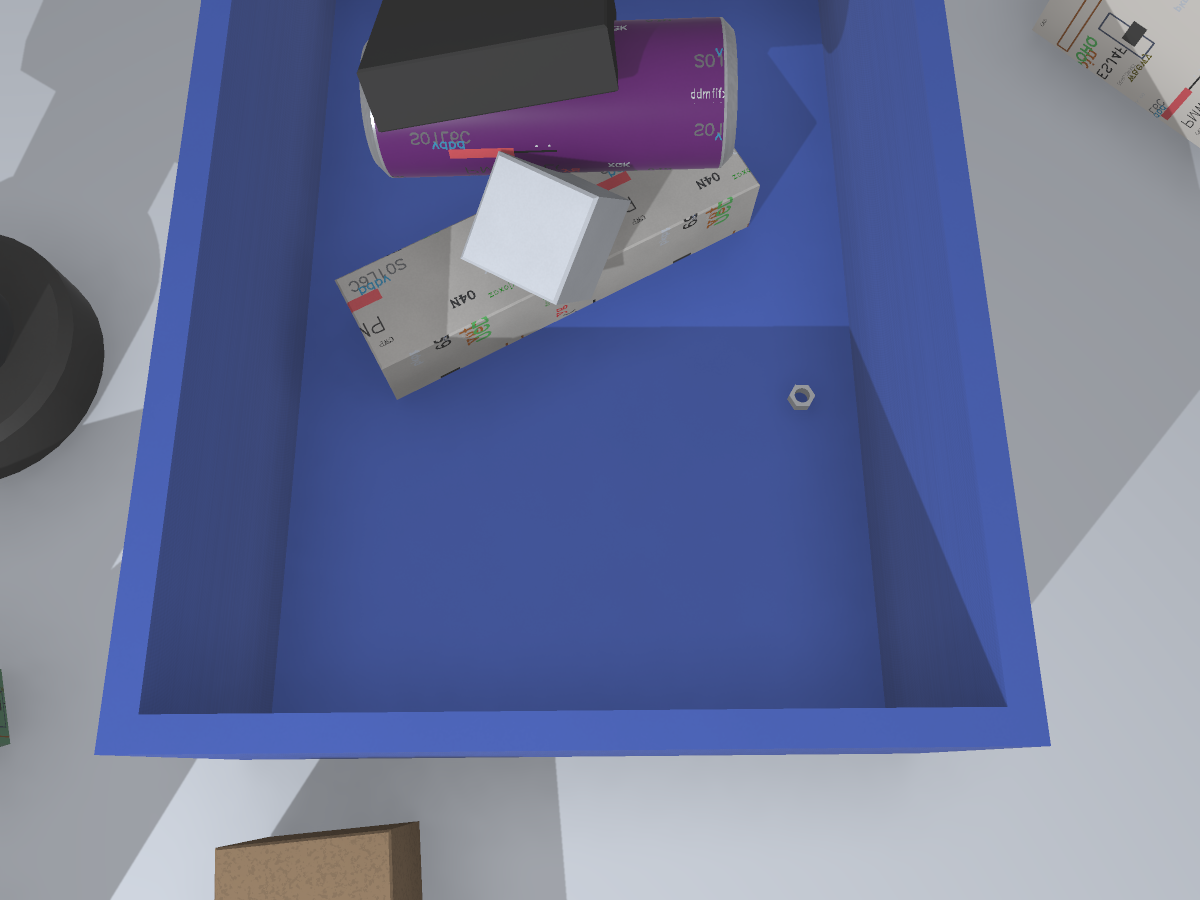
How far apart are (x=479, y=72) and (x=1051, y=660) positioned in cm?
31.2

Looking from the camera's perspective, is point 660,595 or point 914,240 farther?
point 660,595

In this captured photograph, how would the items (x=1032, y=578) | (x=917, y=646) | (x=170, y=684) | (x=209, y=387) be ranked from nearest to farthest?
(x=170, y=684)
(x=209, y=387)
(x=917, y=646)
(x=1032, y=578)

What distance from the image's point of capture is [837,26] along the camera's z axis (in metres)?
0.454

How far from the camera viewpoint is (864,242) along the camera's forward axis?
1.352 ft

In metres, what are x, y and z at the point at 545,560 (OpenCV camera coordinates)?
(-0.022, 0.045, 0.404)

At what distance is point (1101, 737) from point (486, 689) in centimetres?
24.1

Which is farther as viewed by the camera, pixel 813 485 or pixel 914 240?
pixel 813 485

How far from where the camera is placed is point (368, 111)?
35.1 centimetres

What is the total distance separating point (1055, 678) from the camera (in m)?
0.394

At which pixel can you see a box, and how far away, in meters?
(484, 57), 0.326 meters

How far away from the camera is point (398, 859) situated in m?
0.329

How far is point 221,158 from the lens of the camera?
335 mm

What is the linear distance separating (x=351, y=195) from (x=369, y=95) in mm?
125

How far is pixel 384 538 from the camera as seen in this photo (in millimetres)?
406

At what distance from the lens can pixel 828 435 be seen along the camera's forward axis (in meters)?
0.421

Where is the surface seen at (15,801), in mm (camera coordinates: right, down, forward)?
(-222, 134, 376)

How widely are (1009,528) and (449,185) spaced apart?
0.292 meters
